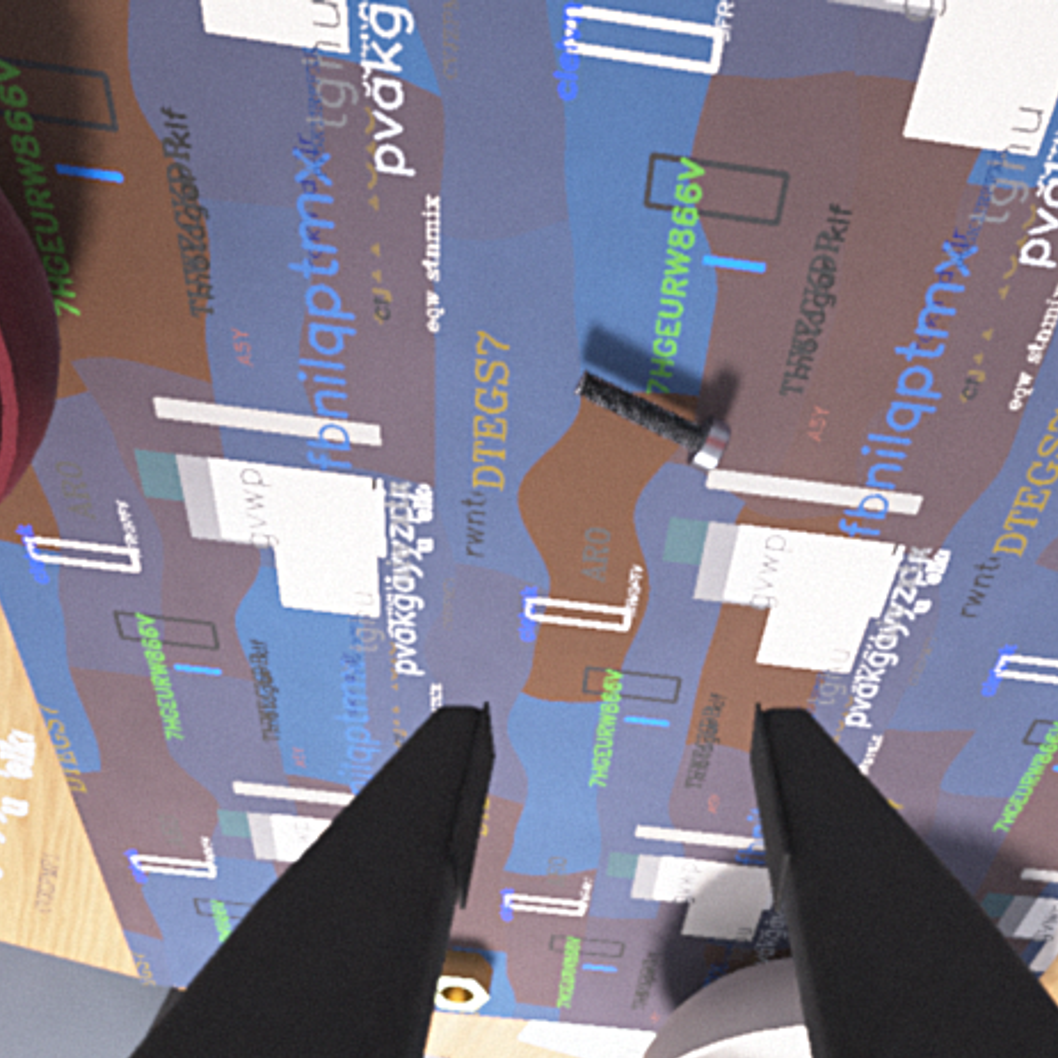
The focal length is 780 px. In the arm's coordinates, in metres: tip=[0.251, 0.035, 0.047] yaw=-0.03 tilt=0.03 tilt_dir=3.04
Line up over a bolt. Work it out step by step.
Bolt: at (661, 421)
Spot straight below the gripper: (638, 420)
Offset right in the image ≈ 0.006 m
Offset up in the image ≈ 0.001 m
Image right, in the arm's axes = (cos(yaw), sin(yaw)) = (cos(-0.03), sin(-0.03)) = (1.000, -0.030)
Image up, in the arm's axes = (-sin(yaw), cos(yaw)) = (0.030, 1.000)
Move = offset right · image right + offset up · image up = 0.006 · (1.000, -0.030) + 0.001 · (0.030, 1.000) = (0.006, 0.001) m
New position = tip + move = (0.251, 0.035) + (0.006, 0.001) = (0.257, 0.036) m
Distance to move = √(0.006² + 0.001²) = 0.006 m
Lined up to begin with (within 0.02 m)? 0.006 < 0.02, so yes
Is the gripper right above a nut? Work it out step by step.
Nut: at (469, 974)
Spot straight below the gripper: (638, 420)
Offset right in the image ≈ -0.076 m
Offset up in the image ≈ -0.272 m
Image right, in the arm's axes = (cos(yaw), sin(yaw)) = (cos(-0.03), sin(-0.03)) = (1.000, -0.030)
Image up, in the arm's axes = (-sin(yaw), cos(yaw)) = (0.030, 1.000)
Move = offset right · image right + offset up · image up = -0.076 · (1.000, -0.030) + (-0.272) · (0.030, 1.000) = (-0.084, -0.270) m
New position = tip + move = (0.251, 0.035) + (-0.084, -0.270) = (0.167, -0.235) m
Distance to move = √((-0.084)² + (-0.270)²) = 0.283 m
Lined up (within 0.02 m)? 0.283 ≥ 0.02, so no
